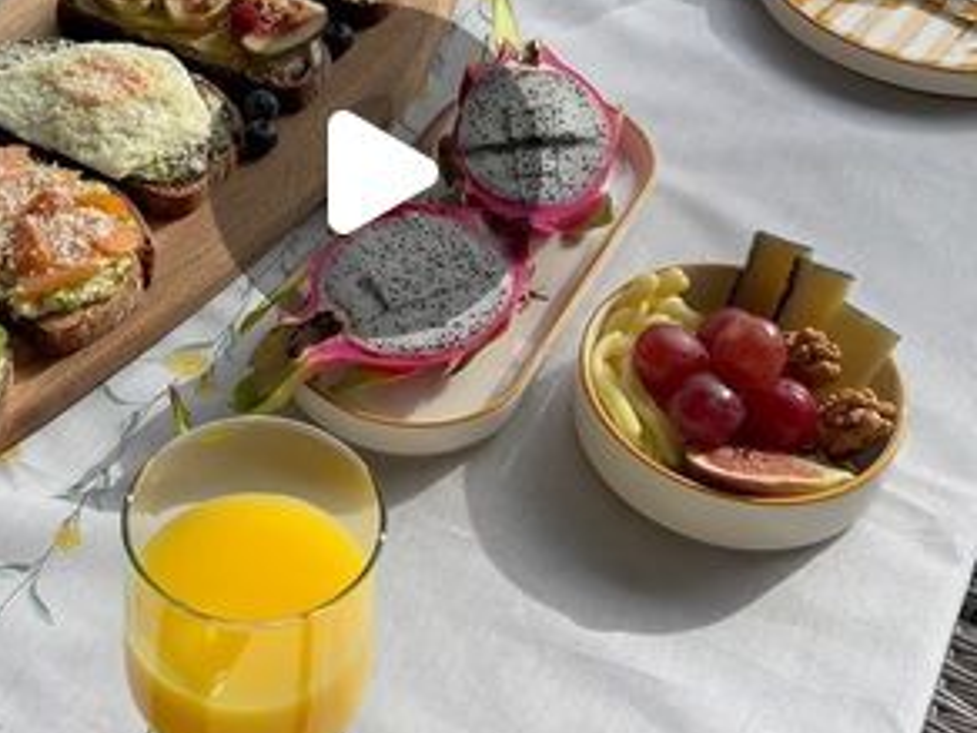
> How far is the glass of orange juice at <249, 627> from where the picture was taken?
85.7 centimetres
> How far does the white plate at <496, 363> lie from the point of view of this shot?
109.1 centimetres
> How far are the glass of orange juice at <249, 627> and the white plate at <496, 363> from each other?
25.9 centimetres
